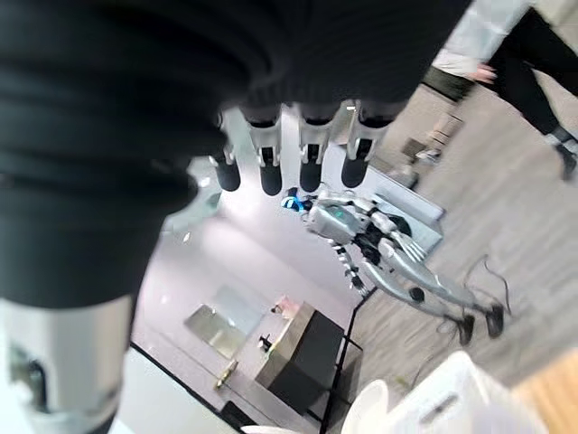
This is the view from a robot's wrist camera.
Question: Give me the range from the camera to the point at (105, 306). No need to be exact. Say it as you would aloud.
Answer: Nine centimetres.

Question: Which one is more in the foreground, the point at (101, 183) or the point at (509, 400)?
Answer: The point at (101, 183).

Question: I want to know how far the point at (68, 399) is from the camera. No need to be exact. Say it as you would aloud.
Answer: Nine centimetres.

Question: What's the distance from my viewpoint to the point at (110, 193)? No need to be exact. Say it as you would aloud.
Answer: Six centimetres.

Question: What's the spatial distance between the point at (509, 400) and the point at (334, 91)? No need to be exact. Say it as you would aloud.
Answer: Fifty-one centimetres.

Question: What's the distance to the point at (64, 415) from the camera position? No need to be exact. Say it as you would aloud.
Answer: Ten centimetres.

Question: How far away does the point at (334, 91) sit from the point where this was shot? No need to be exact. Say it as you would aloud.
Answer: Ten centimetres.

